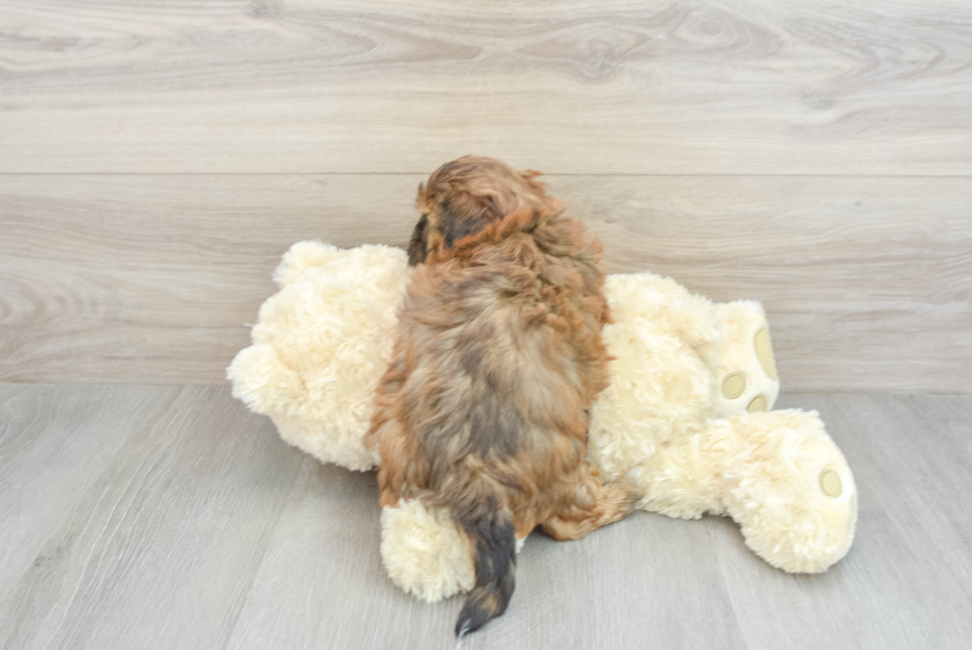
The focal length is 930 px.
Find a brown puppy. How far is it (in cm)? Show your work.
Location: (496, 371)
Opposite edges: (496, 161), (500, 613)
Size in the image = sqrt((500 - 496)**2 + (613 - 161)**2) = 452 px
Real size ~ 27.1 cm
Distance = focal length * real size / size in the image = 930 * 27.1 / 452 = 55.8 cm
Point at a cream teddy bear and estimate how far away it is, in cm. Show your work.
Location: (634, 420)
Opposite edges: (242, 350), (852, 474)
Size in the image = sqrt((852 - 242)**2 + (474 - 350)**2) = 622 px
Real size ~ 41.5 cm
Distance = focal length * real size / size in the image = 930 * 41.5 / 622 = 62.0 cm
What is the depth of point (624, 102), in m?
0.659
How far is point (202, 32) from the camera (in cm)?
65.6
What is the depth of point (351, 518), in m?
0.640
